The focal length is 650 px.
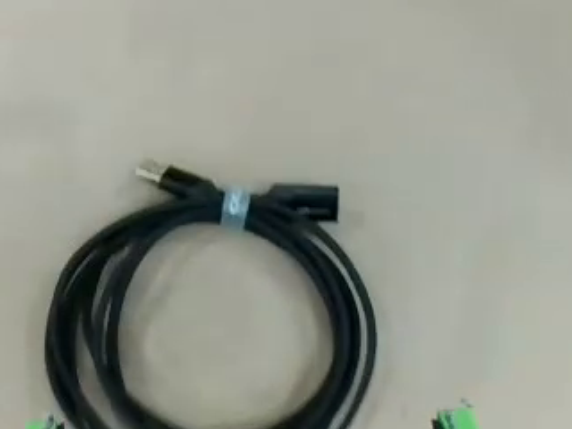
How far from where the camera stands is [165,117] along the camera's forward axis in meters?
0.305

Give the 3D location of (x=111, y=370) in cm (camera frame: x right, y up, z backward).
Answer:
(-7.5, -6.8, -26.8)

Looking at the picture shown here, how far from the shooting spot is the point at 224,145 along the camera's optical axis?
30.6cm

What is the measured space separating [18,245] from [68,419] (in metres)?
0.083

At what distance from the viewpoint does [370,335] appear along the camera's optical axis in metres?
0.287

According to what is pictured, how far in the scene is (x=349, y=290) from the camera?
0.947ft

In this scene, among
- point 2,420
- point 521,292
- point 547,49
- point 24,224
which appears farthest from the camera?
point 547,49

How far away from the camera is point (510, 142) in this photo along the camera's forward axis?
0.329 metres

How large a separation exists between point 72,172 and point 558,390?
0.866 feet

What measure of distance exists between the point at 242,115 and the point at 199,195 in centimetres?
5.0

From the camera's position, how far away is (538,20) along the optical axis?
0.351m

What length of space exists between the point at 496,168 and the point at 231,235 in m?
0.141

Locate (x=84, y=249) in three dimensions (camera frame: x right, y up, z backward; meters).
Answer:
(-0.087, -0.015, -0.273)

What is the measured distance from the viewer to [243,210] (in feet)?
0.923

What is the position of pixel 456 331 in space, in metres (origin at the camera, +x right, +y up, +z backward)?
(0.083, -0.056, -0.302)

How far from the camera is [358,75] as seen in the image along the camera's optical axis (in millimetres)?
324

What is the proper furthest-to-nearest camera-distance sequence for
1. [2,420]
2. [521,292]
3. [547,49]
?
1. [547,49]
2. [521,292]
3. [2,420]

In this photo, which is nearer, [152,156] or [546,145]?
[152,156]

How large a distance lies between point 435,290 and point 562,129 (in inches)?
4.76

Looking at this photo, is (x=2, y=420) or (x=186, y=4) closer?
(x=2, y=420)

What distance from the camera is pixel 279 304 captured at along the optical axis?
11.53 inches

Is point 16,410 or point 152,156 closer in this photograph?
point 16,410

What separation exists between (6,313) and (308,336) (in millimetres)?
139
